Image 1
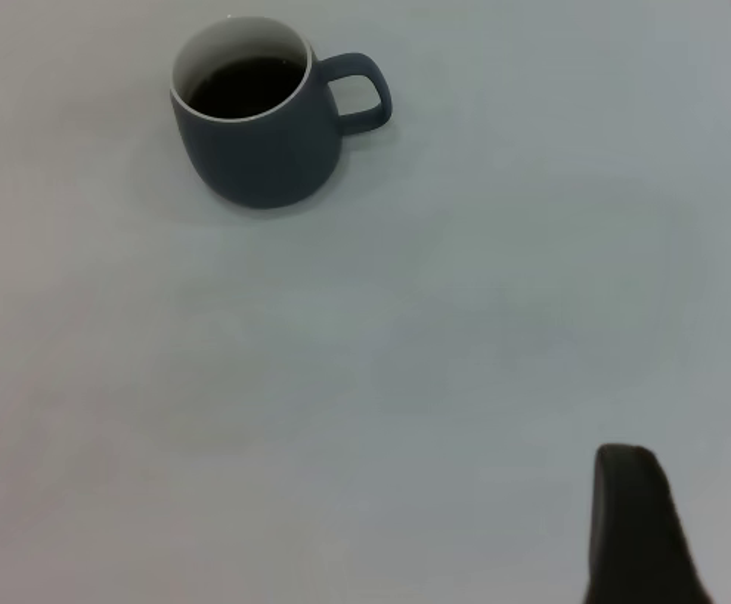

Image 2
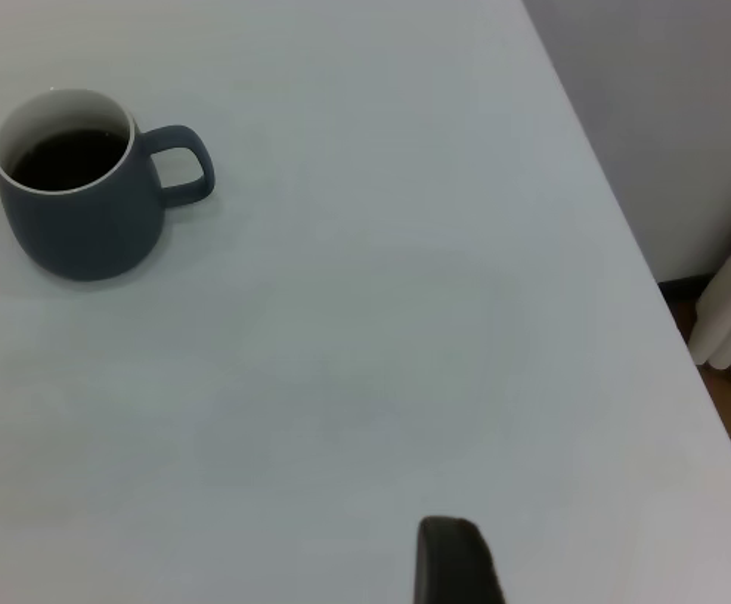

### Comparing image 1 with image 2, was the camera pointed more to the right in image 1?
no

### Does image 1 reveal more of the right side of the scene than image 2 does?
no

